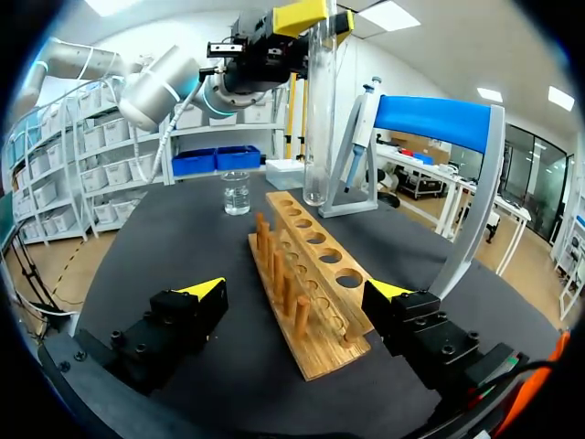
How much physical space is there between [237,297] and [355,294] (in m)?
0.15

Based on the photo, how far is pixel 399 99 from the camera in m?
0.25

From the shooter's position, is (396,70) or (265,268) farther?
(396,70)

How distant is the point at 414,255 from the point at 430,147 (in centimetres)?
308.3

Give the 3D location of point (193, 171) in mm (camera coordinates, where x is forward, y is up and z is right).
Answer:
(1548, 383, -939)

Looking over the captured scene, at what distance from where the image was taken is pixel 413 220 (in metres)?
0.42

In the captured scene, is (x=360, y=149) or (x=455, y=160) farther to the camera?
(x=455, y=160)

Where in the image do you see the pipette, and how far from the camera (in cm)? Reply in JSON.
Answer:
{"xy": [358, 128], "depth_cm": 29.8}

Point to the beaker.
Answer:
[236,194]

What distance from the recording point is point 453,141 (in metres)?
0.18

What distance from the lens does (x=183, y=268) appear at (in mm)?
246

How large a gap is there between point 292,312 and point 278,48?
27.1cm

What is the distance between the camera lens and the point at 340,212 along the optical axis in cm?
42.7

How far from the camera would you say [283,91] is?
178.7cm

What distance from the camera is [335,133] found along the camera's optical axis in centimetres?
255.8

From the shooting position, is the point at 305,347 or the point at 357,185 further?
the point at 357,185

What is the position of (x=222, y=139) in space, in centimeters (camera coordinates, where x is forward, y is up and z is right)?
(205.1, 87.9, -87.7)

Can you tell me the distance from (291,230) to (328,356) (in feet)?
0.44

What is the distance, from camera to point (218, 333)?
0.537 feet
